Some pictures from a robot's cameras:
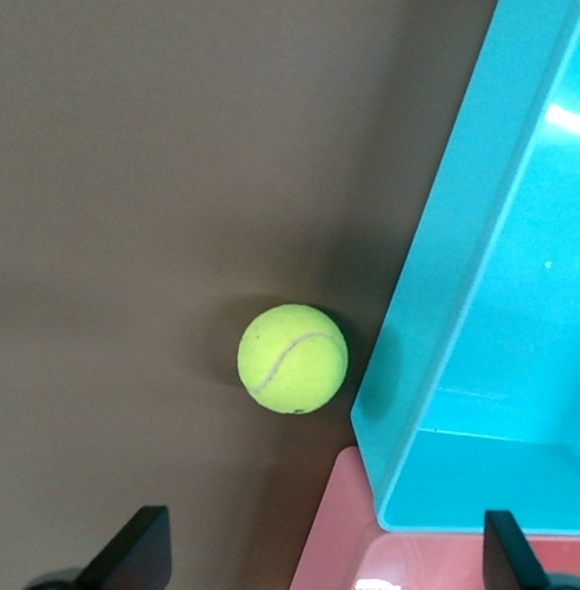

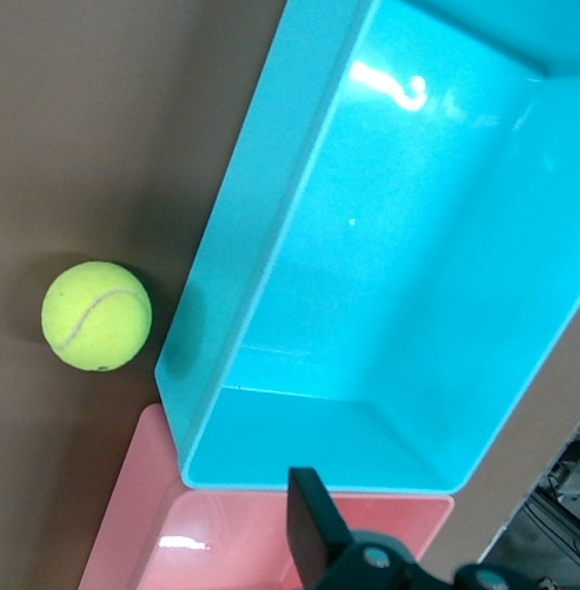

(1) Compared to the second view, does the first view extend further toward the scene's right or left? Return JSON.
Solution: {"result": "left"}
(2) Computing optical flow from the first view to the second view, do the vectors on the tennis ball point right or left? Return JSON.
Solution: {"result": "left"}
